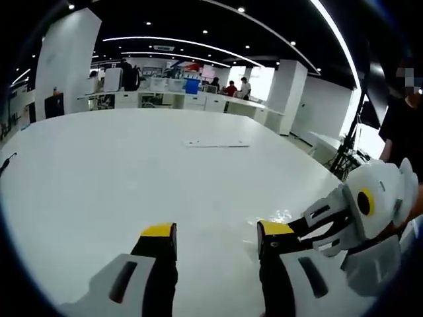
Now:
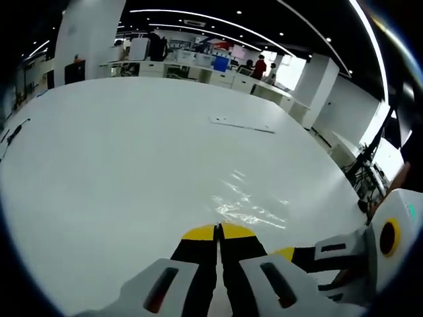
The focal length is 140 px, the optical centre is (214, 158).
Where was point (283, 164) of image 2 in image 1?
[261, 174]
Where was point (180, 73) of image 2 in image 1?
[154, 101]
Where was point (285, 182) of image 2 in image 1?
[266, 191]
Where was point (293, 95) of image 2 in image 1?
[266, 105]
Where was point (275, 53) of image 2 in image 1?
[244, 67]
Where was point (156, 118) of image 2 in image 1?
[134, 149]
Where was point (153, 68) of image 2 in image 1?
[128, 98]
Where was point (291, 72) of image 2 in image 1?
[262, 82]
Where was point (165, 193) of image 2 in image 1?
[149, 220]
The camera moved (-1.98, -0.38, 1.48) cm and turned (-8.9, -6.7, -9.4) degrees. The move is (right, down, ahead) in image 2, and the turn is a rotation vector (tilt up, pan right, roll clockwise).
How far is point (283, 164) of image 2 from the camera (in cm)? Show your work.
Same point in image 1: (261, 174)
Lens distortion: too large to triangulate
Estimated depth ≈ 40.8 cm
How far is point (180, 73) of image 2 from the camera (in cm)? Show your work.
Same point in image 1: (154, 101)
Lens distortion: too large to triangulate
Estimated depth ≈ 394.6 cm
